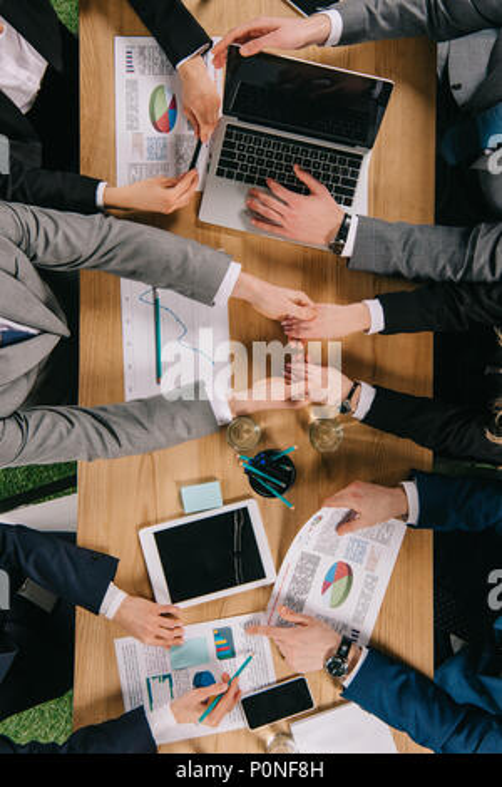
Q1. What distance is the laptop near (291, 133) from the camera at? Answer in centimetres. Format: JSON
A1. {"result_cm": 131.8}

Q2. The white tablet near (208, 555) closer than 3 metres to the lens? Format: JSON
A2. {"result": true}

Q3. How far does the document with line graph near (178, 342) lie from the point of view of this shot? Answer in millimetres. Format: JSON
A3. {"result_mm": 1338}

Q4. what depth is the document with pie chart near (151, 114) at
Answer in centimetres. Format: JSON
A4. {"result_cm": 133.1}

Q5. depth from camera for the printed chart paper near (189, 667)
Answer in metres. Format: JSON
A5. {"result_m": 1.341}

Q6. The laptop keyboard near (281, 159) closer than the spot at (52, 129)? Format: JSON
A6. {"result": true}

